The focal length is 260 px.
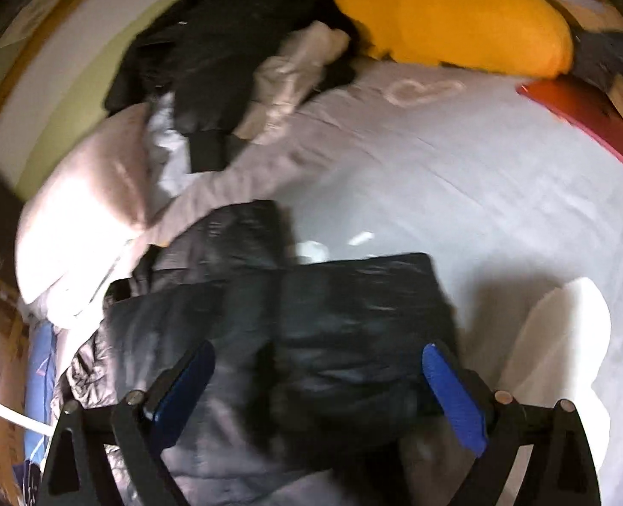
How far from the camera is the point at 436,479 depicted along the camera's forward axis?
0.301 ft

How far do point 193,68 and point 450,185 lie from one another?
0.52 metres

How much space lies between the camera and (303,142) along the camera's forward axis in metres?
0.39

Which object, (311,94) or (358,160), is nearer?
(358,160)

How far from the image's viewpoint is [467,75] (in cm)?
30.1

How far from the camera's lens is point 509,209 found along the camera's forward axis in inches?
6.21

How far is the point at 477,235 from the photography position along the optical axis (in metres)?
0.16

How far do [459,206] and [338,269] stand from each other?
110 millimetres

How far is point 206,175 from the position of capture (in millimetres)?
519

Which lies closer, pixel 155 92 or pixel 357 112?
pixel 357 112

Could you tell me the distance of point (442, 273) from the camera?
0.16 metres

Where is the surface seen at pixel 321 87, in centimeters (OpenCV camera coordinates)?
(1.9, -35.5, 48.6)

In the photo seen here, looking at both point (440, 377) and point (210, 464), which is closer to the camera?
point (440, 377)

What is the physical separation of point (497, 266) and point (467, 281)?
0.080 ft

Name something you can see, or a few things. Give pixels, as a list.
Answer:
- red book (595, 124)

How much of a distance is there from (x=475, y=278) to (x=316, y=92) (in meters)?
0.51

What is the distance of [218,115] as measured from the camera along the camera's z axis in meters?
0.42

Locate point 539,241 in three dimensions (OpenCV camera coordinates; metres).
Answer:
(0.157, -0.011, 0.132)
